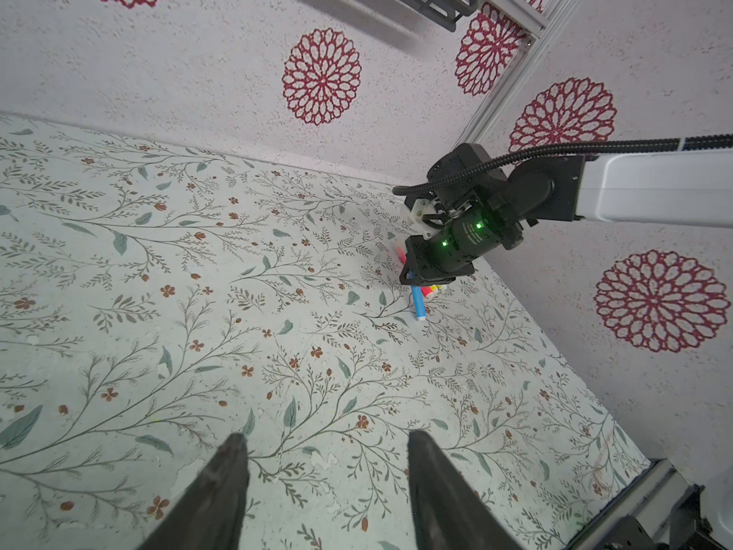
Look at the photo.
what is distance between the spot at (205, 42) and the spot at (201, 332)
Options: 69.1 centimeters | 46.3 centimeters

46.3 centimeters

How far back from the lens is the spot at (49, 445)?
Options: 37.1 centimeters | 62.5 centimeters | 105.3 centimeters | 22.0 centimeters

22.0 centimeters

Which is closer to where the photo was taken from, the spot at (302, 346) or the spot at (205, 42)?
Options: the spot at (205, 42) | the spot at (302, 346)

the spot at (302, 346)

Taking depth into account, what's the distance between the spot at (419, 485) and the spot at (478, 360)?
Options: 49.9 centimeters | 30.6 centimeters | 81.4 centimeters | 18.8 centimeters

49.9 centimeters

